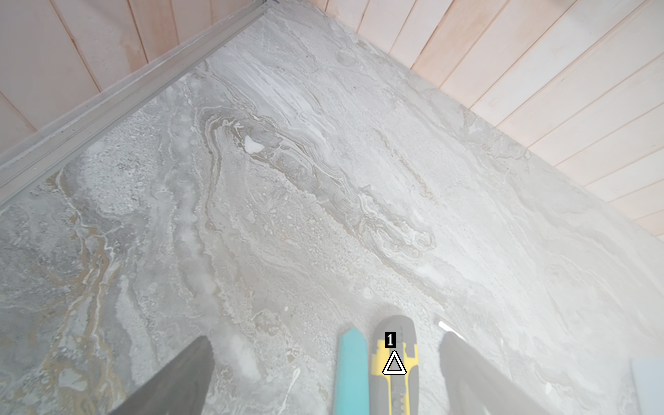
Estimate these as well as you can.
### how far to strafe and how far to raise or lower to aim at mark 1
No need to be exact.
Right 2 in / down 4 in

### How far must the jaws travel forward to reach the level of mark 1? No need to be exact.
2 in

